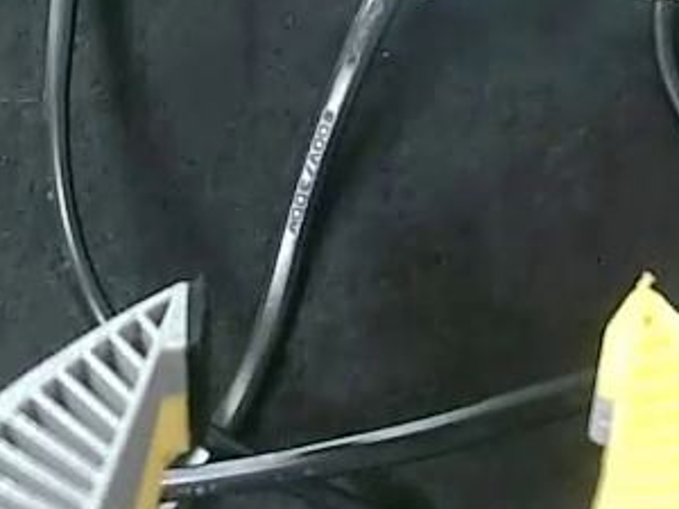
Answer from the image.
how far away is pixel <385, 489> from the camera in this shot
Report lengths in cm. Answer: It's about 15.6 cm away.
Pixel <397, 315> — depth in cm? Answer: Looks like 15.8 cm.
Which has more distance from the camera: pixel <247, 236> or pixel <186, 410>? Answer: Pixel <247, 236>, by depth.
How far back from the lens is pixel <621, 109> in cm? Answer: I'd estimate 15.4 cm.
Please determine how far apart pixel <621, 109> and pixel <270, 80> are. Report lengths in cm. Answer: About 5.4 cm, straight-line.
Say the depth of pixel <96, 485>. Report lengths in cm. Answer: 9.4 cm or so.
